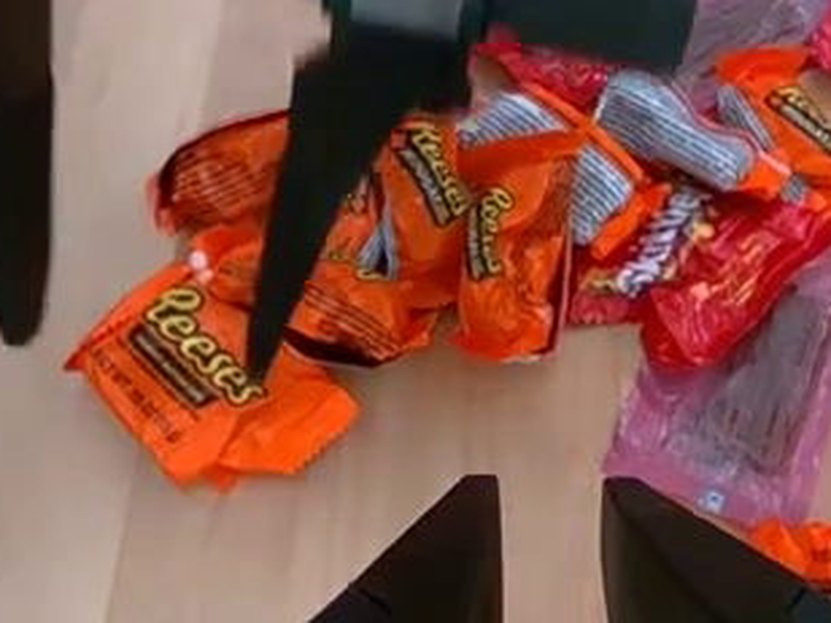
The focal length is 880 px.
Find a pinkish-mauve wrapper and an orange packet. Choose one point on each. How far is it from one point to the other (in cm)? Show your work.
Pinkish-mauve wrapper: at (667, 451), depth ~ 26.3 cm
Orange packet: at (222, 424), depth ~ 24.0 cm
Difference in the image plane ~ 12.7 cm
Depth difference = 26.3 - 24.0 = 2.3 cm
Total distance = sqrt(difference in the image plane**2 + depth difference**2) = sqrt(12.7**2 + 2.3**2) = 12.9 cm
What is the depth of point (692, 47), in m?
0.319
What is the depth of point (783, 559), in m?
0.234
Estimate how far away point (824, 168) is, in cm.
29.0
